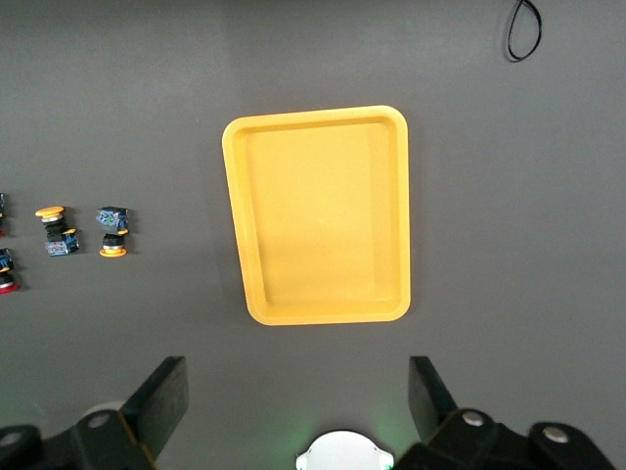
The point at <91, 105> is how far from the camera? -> 57.9 cm.
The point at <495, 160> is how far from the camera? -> 55.4 cm.
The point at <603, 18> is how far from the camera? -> 49.2 cm.
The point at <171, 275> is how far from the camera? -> 65.4 cm.
